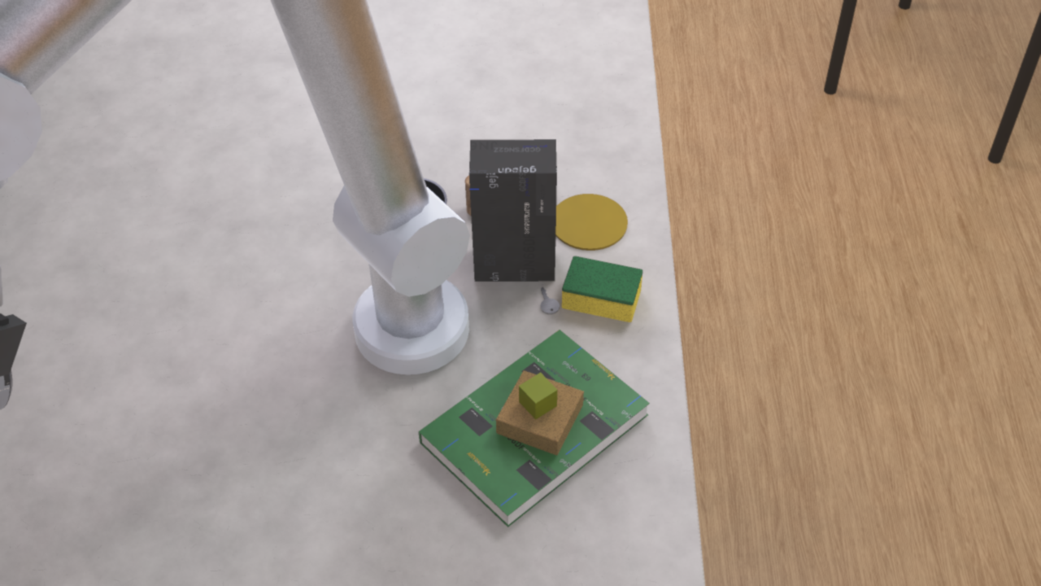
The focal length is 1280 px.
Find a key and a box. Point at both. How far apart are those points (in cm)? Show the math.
Key: at (549, 303), depth ≈ 155.8 cm
Box: at (513, 209), depth ≈ 149.1 cm
Difference across the image ≈ 11.9 cm
Depth difference = 155.8 − 149.1 = 6.7 cm
Distance = √(difference across the image² + depth difference²) = √(11.9² + 6.7²) = 13.7 cm
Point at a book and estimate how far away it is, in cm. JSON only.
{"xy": [520, 465], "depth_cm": 138.0}
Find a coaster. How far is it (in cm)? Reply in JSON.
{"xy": [590, 221], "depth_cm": 164.8}
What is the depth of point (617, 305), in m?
1.522
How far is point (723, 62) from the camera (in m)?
2.892
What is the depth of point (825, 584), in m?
2.027
